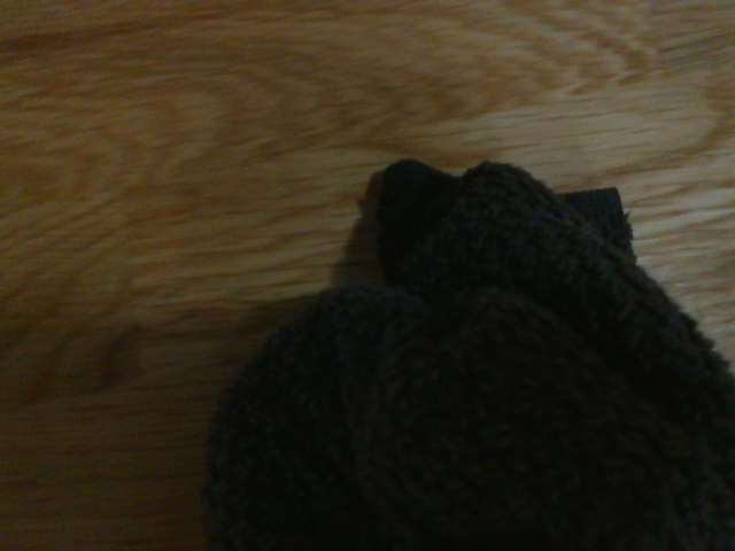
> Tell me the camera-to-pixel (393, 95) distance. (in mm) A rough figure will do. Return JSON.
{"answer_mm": 181}
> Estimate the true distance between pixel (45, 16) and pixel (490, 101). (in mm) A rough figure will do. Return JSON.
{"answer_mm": 117}
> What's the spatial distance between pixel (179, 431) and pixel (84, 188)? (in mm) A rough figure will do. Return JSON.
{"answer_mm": 64}
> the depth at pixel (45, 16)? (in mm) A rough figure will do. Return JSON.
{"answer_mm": 180}
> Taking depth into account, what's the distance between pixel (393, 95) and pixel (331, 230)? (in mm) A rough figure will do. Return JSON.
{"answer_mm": 39}
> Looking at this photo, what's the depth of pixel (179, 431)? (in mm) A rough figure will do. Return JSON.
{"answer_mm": 168}
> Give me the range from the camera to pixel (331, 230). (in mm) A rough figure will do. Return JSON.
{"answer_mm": 175}
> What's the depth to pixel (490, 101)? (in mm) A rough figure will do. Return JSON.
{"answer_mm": 181}
